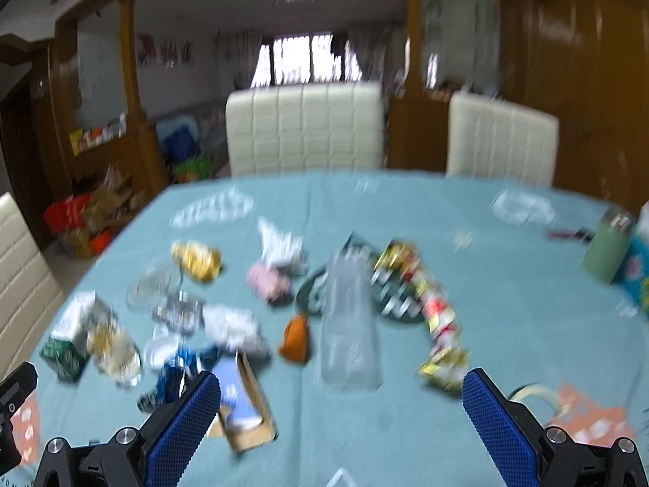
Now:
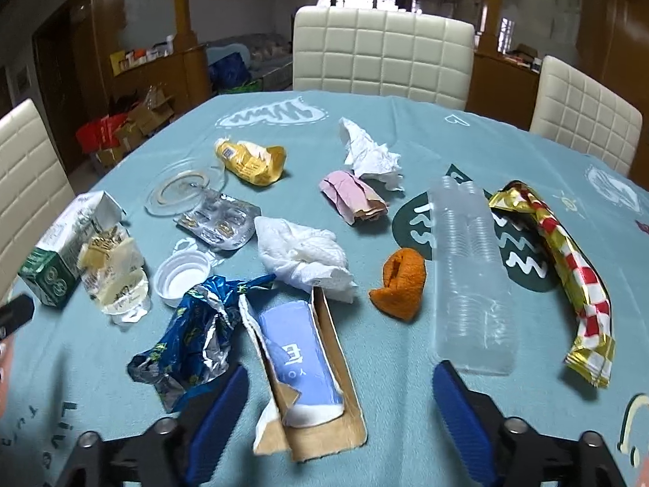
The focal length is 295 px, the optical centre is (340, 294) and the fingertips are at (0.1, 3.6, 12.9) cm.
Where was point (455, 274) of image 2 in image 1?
[329, 327]
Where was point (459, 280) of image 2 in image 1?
[332, 331]
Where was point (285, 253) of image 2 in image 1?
[221, 330]
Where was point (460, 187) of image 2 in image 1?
[348, 256]
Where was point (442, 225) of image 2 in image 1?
[329, 291]
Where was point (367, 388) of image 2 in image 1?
[276, 407]
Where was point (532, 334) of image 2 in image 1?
[398, 358]
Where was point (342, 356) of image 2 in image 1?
[258, 388]
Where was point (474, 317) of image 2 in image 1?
[339, 355]
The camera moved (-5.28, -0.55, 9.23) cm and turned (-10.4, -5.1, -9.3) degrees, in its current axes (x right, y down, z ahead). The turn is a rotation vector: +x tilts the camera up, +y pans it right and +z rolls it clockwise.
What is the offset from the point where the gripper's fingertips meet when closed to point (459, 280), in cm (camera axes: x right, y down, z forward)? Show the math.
Match in image 1: (332, 331)
Lens distortion: too large to triangulate
Estimated depth: about 15.3 cm
Right of the camera: about 6.5 cm
Down from the camera: about -0.7 cm
Offset = (right, down, depth) - fingertips = (6.5, -0.7, 15.3) - (0.1, 3.6, 12.9) = (6.4, -4.3, 2.4) cm
If I closed now, would that point be between the fingertips? no
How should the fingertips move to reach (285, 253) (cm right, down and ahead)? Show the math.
Match in image 1: (221, 330)
Lens distortion: too large to triangulate
Estimated depth: about 15.7 cm
Right of the camera = (x - centre x) * depth / focal length = (285 - 340) * 15.7 / 295 = -2.9 cm
Down from the camera = (y - centre y) * depth / focal length = (253 - 294) * 15.7 / 295 = -2.2 cm
Offset = (right, down, depth) - fingertips = (-2.9, -2.2, 15.7) - (0.1, 3.6, 12.9) = (-3.0, -5.8, 2.8) cm
If I closed now, would that point be between the fingertips? no
